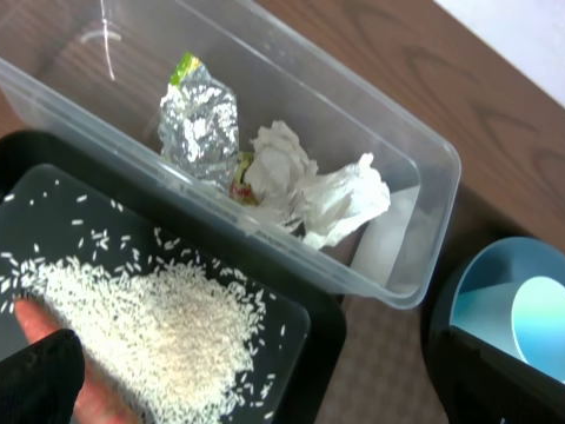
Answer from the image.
**Question:** Where along the depth axis is pixel (485, 171), counting from the camera? I need it in cm. No need to be exact. Say it as you would aloud.
**Answer:** Forty-four centimetres

**Question:** Please report the distance between the lens and pixel (183, 343). I need it in cm. No need to be exact. Say it as you would aloud.
**Answer:** Twenty-seven centimetres

**Question:** 59 centimetres: is pixel (163, 320) farther than that from the camera? Reply YES or NO.
**Answer:** NO

**Question:** What distance separates pixel (183, 343) from pixel (534, 187)? I need it in cm. No need to be exact. Say it as you would aloud.
**Answer:** Forty-four centimetres

**Question:** Could you work out the distance between pixel (327, 108) and pixel (485, 171)? I need it in cm. No need to be exact. Say it as you would aloud.
**Answer:** Twenty-four centimetres

**Question:** For this image, is pixel (534, 187) less than 76 centimetres away from the camera? Reply YES or NO.
**Answer:** YES

